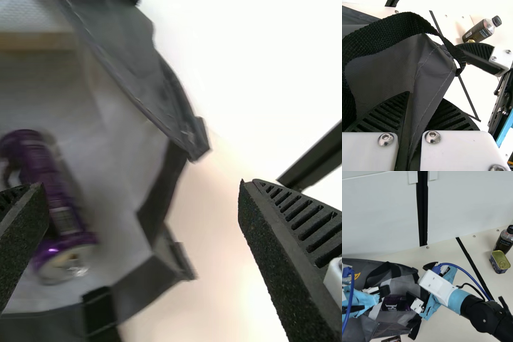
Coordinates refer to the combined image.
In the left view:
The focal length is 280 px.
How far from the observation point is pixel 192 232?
1.104 ft

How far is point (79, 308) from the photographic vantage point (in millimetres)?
227

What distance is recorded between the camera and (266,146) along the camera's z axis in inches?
15.94

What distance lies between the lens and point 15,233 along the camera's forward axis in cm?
8.7

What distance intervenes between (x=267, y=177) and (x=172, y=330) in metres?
0.26

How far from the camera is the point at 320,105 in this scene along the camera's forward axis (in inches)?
13.06

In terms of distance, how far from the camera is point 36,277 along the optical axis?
22.0 cm

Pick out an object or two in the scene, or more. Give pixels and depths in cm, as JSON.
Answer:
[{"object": "can", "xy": [42, 167], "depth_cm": 25.3}]

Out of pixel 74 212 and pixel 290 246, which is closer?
pixel 290 246

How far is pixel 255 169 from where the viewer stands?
0.42m

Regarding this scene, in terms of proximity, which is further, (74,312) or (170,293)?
(170,293)

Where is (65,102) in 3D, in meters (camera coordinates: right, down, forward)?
(-0.142, -0.093, 0.372)

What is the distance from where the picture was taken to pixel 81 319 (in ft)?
0.73

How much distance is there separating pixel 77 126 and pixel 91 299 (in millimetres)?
215

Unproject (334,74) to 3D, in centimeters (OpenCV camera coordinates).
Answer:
(17.7, -10.5, 30.5)

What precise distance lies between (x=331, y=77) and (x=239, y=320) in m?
0.28

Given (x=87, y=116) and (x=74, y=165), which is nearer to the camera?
(x=74, y=165)

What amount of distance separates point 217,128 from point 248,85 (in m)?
0.09
